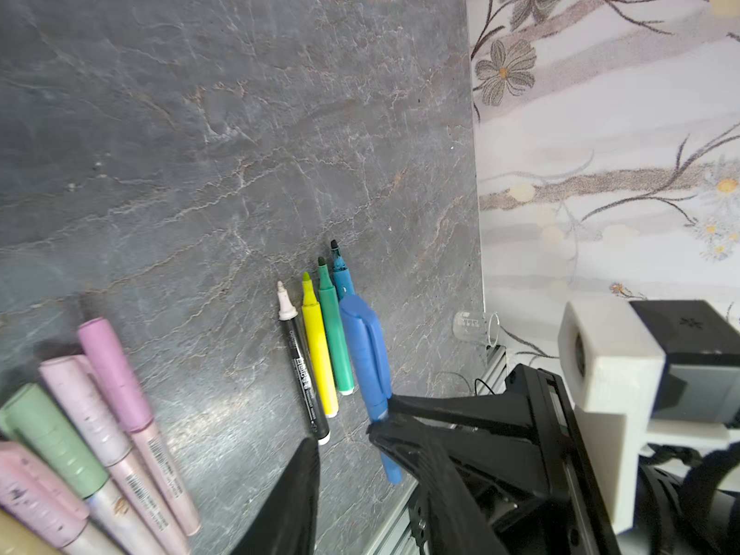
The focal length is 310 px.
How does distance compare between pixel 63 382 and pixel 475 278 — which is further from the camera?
pixel 475 278

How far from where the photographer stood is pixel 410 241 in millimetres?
386

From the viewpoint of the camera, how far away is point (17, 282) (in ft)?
0.449

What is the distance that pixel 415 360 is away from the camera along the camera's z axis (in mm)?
406

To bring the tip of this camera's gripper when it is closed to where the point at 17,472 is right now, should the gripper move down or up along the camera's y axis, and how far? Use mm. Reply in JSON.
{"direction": "down", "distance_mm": 27}

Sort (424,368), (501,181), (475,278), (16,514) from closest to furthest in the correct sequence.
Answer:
(16,514)
(424,368)
(475,278)
(501,181)

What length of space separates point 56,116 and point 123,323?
9.8cm

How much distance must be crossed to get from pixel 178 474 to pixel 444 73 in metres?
0.509

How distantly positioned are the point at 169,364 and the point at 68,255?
0.240 ft

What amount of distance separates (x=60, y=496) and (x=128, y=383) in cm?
4.9

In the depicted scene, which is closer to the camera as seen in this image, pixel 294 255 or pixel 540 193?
pixel 294 255

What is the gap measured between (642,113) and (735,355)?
1.797ft

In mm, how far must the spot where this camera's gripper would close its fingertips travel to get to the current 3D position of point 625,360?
85

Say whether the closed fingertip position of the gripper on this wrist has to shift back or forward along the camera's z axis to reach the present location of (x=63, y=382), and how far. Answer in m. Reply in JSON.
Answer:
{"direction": "forward", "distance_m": 0.047}

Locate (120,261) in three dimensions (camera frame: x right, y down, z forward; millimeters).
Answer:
(-133, -8, 164)

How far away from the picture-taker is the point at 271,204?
233 mm

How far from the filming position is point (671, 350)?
95mm

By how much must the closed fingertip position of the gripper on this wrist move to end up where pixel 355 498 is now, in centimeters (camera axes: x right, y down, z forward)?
(-1.4, 16.1, 22.4)

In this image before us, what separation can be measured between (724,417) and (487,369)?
1.821 ft

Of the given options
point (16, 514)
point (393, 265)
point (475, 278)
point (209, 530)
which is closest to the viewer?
point (16, 514)

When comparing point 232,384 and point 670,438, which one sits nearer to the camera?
point 670,438

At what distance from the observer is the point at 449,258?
0.475 meters

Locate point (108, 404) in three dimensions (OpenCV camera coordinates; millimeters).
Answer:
(-134, 61, 159)

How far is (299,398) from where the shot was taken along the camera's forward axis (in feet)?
0.850

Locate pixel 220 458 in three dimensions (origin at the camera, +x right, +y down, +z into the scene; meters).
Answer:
(-0.101, 0.114, 0.210)

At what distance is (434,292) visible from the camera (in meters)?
0.442

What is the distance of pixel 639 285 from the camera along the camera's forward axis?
527mm
